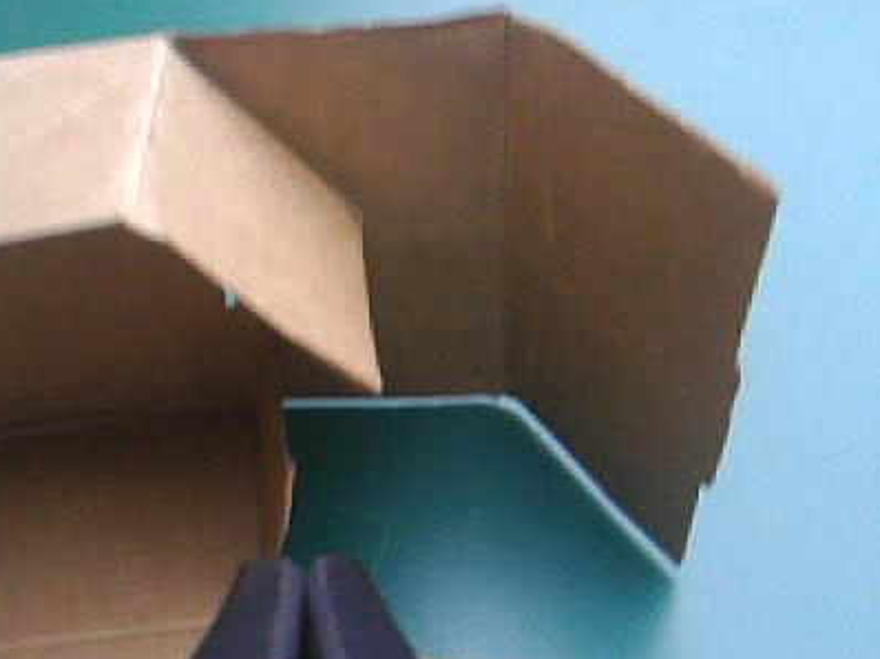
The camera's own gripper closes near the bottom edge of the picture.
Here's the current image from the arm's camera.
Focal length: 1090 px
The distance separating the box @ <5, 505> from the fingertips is 34.0 cm.
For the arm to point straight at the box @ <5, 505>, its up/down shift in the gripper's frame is 14.2 cm down.
